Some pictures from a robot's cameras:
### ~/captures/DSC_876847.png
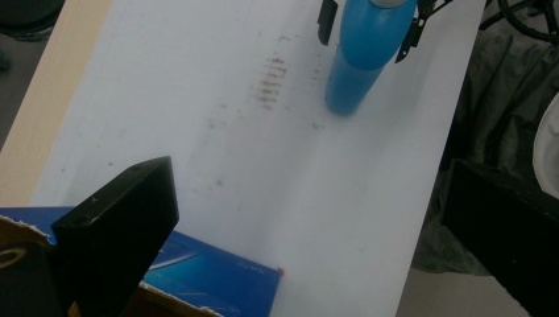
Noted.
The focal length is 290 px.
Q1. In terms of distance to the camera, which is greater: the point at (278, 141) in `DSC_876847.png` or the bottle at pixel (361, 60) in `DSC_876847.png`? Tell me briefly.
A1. I think the point at (278, 141) in `DSC_876847.png`.

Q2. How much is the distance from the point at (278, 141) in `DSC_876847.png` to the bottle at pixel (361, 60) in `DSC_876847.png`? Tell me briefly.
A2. My estimate is 17.3 cm.

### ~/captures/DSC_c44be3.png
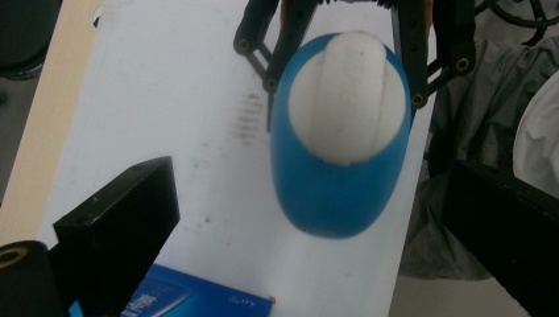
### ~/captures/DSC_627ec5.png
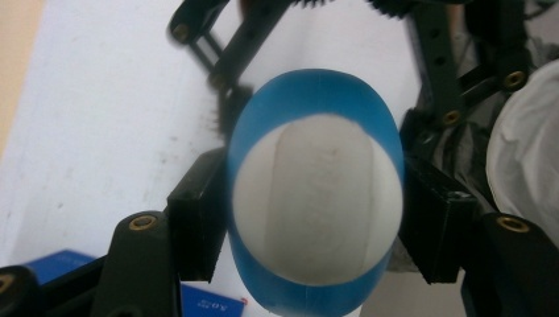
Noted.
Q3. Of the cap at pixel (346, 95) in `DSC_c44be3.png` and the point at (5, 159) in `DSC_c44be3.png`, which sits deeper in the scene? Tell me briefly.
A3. My answer is the point at (5, 159) in `DSC_c44be3.png`.

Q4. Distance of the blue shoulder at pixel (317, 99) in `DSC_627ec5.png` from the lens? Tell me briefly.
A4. Roughly 7.6 cm from the viewpoint.

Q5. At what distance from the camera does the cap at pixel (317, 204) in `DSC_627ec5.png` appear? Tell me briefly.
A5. It's roughly 6.9 cm from the lens.

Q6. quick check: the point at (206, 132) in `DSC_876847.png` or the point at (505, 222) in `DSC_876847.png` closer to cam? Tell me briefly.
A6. The point at (505, 222) in `DSC_876847.png`, I think.

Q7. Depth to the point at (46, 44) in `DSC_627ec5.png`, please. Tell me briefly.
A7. 37.6 cm, roughly.

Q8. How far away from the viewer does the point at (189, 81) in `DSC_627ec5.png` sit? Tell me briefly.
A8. Roughly 37.1 cm from the viewpoint.

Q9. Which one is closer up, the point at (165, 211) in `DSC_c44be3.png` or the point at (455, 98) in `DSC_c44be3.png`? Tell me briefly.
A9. It's the point at (165, 211) in `DSC_c44be3.png`.

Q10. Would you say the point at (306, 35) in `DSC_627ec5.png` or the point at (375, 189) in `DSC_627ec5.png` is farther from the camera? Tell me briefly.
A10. the point at (306, 35) in `DSC_627ec5.png`

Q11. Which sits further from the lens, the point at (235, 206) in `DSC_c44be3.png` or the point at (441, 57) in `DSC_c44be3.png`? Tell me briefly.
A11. That's the point at (235, 206) in `DSC_c44be3.png`.

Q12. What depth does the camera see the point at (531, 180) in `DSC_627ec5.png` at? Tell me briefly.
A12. Around 39.7 cm.

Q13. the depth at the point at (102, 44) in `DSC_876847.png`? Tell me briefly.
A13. Around 41.2 cm.

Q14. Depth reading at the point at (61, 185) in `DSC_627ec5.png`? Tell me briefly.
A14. Looks like 37.3 cm.

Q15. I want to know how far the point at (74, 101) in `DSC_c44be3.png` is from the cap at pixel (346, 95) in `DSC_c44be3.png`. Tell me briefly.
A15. About 49.7 cm apart.

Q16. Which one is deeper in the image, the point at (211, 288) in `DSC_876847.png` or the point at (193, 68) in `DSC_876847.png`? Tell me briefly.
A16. Probably the point at (193, 68) in `DSC_876847.png`.

